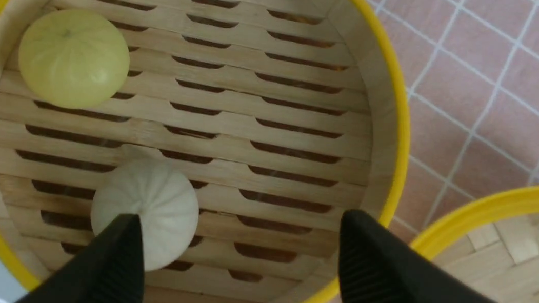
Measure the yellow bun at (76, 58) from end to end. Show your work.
True size: about 5.4 cm
Opposite edges: (19, 58), (128, 58)
Apparent size = 128 - 19 = 109 px
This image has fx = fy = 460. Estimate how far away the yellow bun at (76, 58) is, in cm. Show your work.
Depth = focal length * true size / apparent size = 460 * 5.4 / 109 = 22.8 cm
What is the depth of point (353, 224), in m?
0.10
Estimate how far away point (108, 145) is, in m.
0.26
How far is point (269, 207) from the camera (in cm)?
25.8
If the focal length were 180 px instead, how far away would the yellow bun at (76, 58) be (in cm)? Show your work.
Depth = focal length * true size / apparent size = 180 * 5.4 / 109 = 8.9 cm
